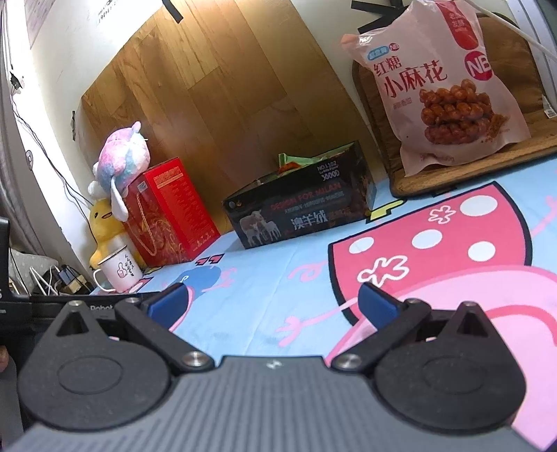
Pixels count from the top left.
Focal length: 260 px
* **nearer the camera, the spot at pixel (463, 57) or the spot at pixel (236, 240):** The spot at pixel (463, 57).
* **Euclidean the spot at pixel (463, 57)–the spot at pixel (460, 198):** 19.3 centimeters.
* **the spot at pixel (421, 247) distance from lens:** 19.0 centimeters.
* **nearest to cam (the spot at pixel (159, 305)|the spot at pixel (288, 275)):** The spot at pixel (159, 305).
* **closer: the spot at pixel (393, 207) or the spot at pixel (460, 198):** The spot at pixel (460, 198).
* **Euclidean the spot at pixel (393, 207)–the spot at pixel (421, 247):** 10.4 centimeters.
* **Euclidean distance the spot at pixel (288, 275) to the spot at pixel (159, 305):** 17.3 centimeters.
